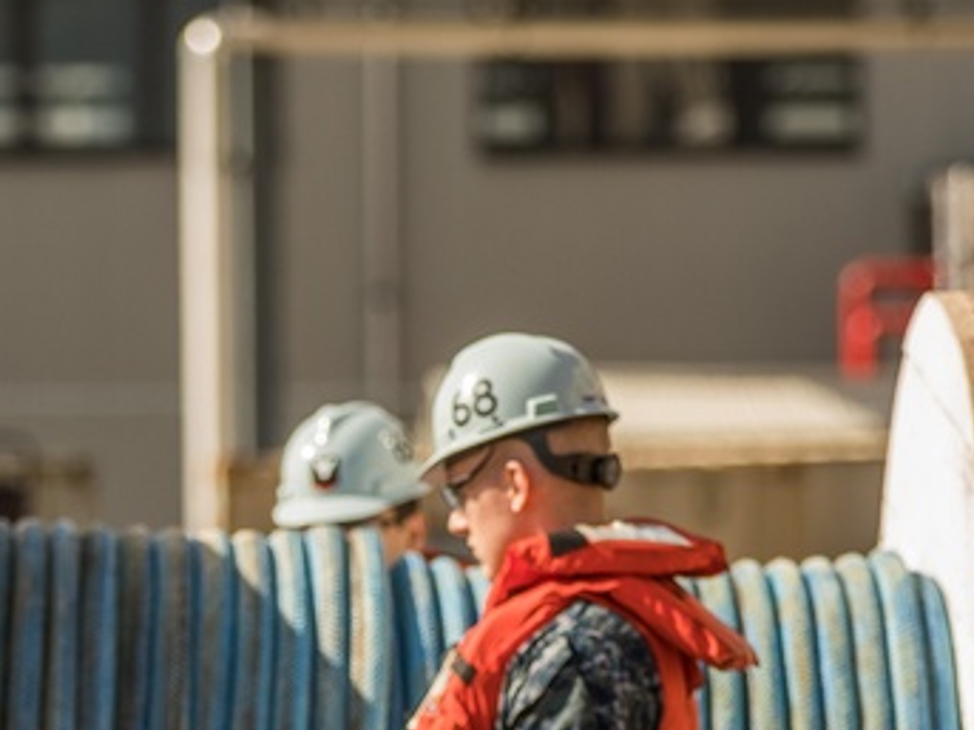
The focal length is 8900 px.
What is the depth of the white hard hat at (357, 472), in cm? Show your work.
Endpoints: (276, 488), (425, 488)
True size ~ 28.1 cm
Apparent size = 425 - 276 = 149 px
Depth = focal length * true size / apparent size = 8900 * 28.1 / 149 = 1678.5 cm
